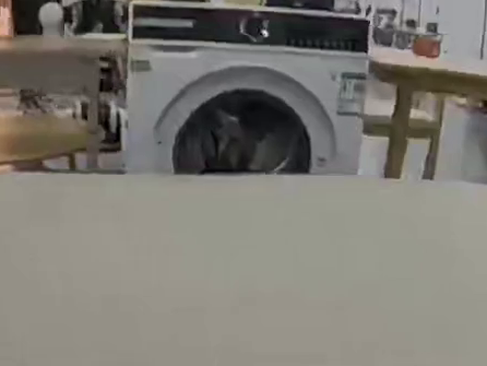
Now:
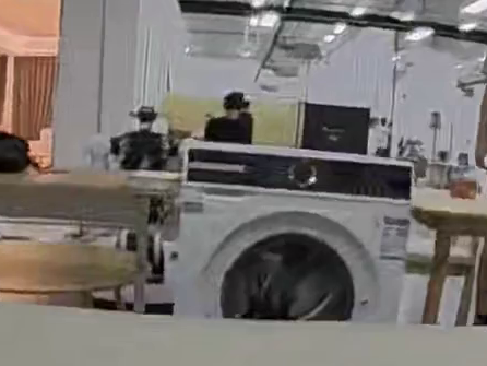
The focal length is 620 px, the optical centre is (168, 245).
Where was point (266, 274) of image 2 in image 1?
[224, 136]
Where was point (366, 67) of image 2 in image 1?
out of view
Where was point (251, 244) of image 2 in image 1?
[204, 100]
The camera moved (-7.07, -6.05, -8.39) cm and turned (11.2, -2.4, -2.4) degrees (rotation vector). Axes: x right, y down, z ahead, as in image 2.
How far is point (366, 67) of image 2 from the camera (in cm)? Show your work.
Same point in image 1: out of view, so can't triangulate
Depth by eye ~ 770.3 cm
